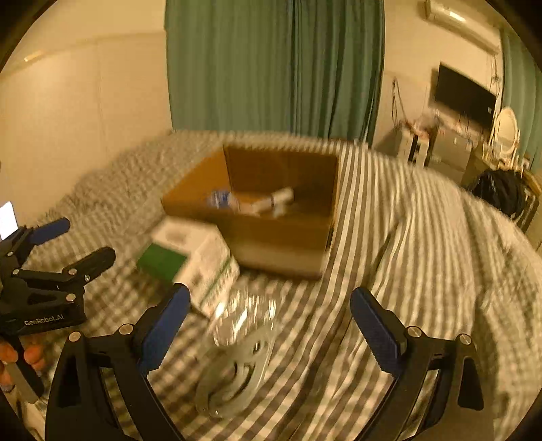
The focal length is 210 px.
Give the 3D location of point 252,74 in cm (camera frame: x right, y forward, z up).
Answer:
(-13.7, 122.6, 110.4)

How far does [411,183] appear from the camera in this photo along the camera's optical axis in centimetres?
40.9

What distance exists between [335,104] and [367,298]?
2337 mm

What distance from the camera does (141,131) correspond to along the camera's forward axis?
631 mm

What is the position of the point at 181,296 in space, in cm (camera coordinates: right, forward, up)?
(-4.5, 9.5, -3.5)

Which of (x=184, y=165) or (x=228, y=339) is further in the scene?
(x=184, y=165)

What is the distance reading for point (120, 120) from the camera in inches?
20.60

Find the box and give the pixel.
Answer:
(271, 210)

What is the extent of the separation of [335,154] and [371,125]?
195.0 centimetres

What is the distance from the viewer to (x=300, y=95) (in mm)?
1912

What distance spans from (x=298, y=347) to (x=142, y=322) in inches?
7.10

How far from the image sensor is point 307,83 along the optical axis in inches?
71.67

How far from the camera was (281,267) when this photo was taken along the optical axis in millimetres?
256

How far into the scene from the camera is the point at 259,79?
133.0 centimetres

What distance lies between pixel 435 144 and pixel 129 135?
199.7 cm

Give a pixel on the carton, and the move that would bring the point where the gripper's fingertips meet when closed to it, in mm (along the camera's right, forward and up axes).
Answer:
(190, 257), offset (-80, 63, 7)

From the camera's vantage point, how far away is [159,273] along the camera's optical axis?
18.7 cm

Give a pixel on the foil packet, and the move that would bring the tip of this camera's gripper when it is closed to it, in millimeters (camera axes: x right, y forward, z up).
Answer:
(242,319), offset (-33, 88, -67)

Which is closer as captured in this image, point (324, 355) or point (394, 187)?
point (324, 355)

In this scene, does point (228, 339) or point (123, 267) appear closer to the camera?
point (228, 339)
